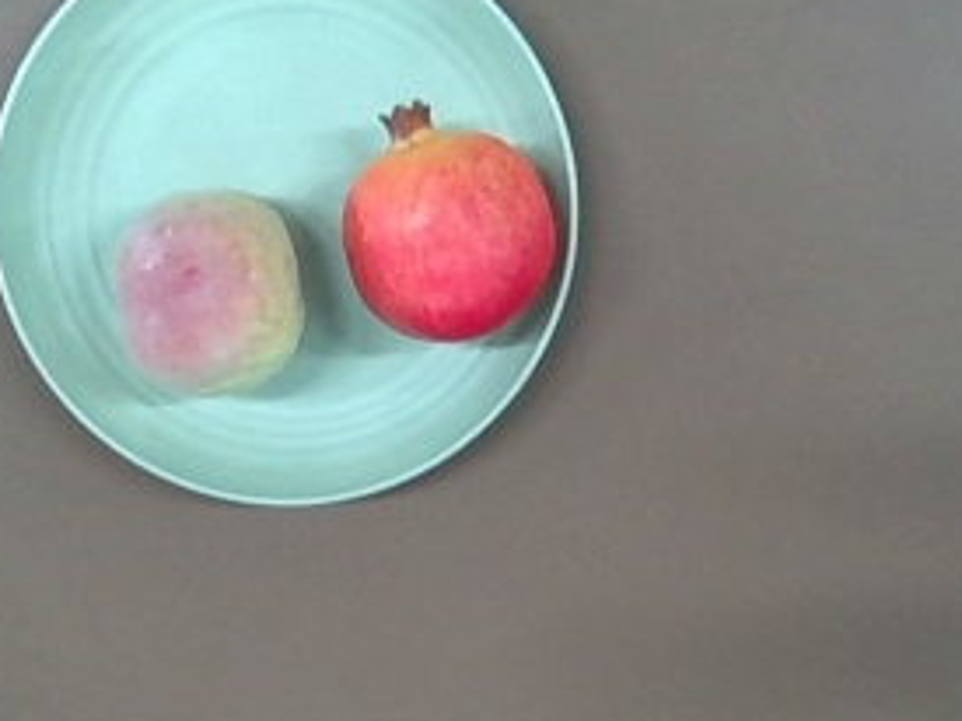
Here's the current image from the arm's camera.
Q1. Between the pomegranate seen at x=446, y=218 and the green plate seen at x=236, y=57, which is tinier in actual size?
A1. The pomegranate.

Q2. Across the image, toward the green plate seen at x=236, y=57, which way does the pomegranate need to go? Left or right?
A2. Left.

Q3. Measured from the green plate seen at x=236, y=57, is the pomegranate up or down in the camera frame?
A3. Down.

